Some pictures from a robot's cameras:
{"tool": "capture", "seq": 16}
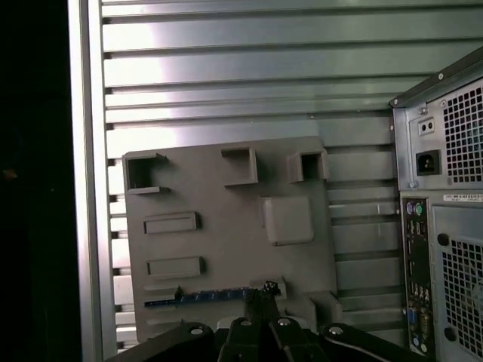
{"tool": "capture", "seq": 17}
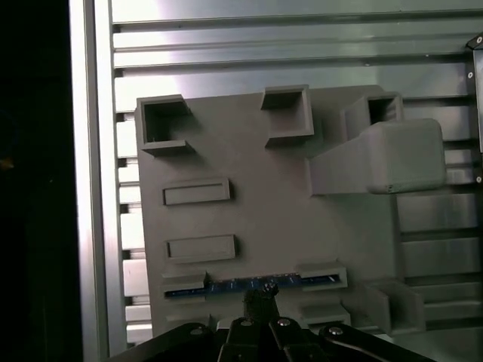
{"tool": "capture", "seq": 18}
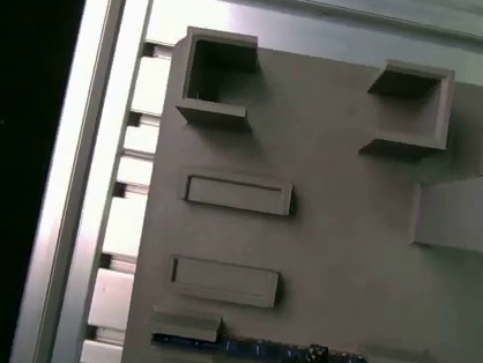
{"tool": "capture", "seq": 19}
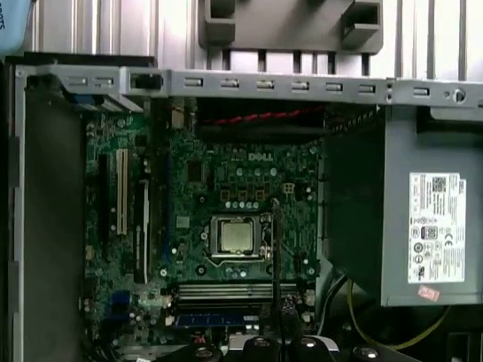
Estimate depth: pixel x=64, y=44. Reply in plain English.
Looks like 377 mm.

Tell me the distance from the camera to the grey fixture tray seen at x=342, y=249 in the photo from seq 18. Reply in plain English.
About 242 mm.

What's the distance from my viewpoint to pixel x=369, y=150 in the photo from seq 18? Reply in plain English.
Its depth is about 236 mm.

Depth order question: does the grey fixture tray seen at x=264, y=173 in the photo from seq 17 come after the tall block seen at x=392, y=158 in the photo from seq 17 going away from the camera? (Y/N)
Y

